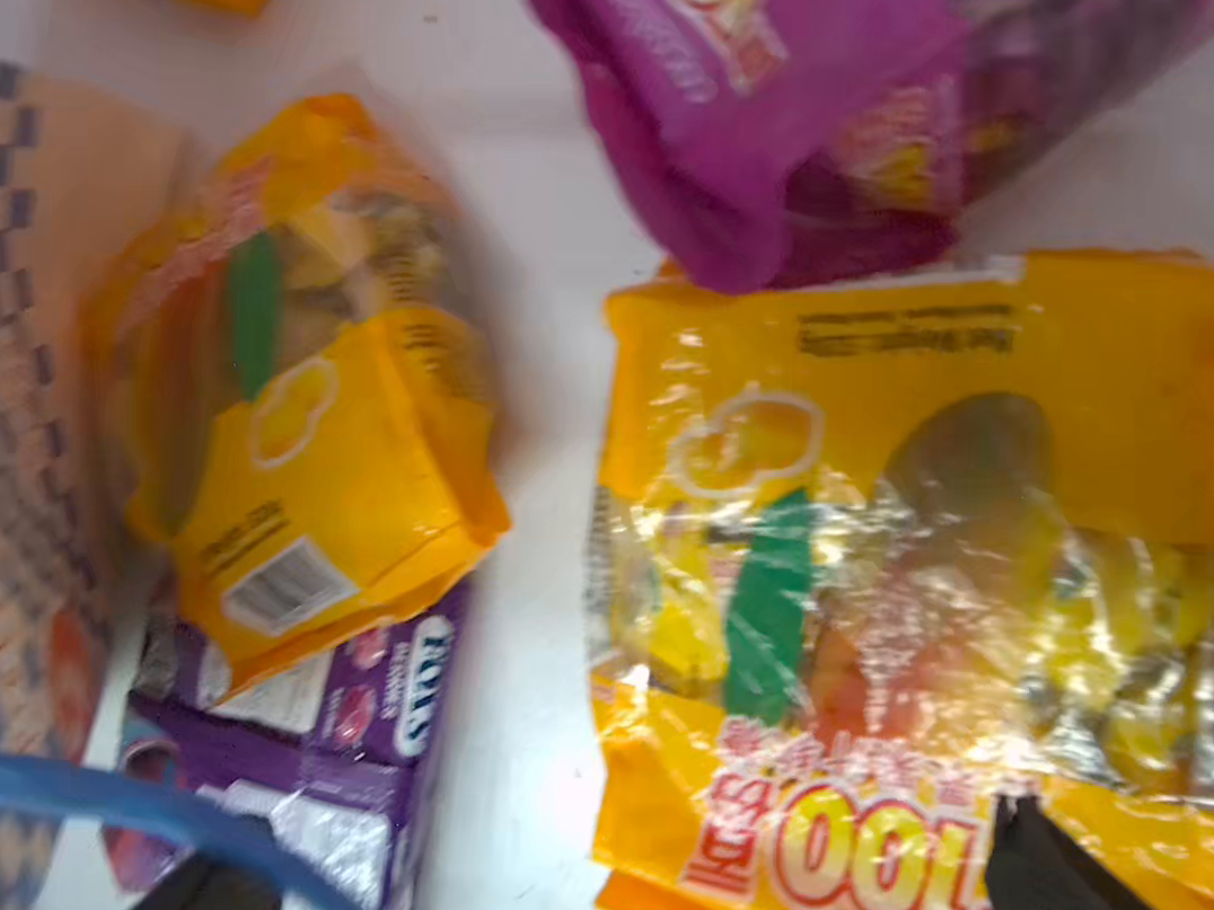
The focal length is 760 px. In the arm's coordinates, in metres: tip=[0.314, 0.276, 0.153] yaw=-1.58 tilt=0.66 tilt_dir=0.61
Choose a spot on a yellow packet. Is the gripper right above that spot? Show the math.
Yellow packet: at (932, 570)
Going straight down, the gripper lands at: (777, 669)
Error right in the picture ~ 0.035 m
Error up in the picture ~ 0.024 m
Picture right, in the arm's axes = (cos(yaw), sin(yaw)) = (cos(-1.58), sin(-1.58)) = (-0.009, -1.000)
Picture up, in the arm's axes = (-sin(yaw), cos(yaw)) = (1.000, -0.009)
Move = error right * picture right + error up * picture up = 0.035 * (-0.009, -1.000) + 0.024 * (1.000, -0.009) = (0.024, -0.035) m
Target = tip + move = (0.314, 0.276) + (0.024, -0.035) = (0.338, 0.241) m
Distance to move = sqrt(0.024**2 + (-0.035)**2) = 0.042 m
Lined up (within 0.02 m)? 0.042 >= 0.02, so no
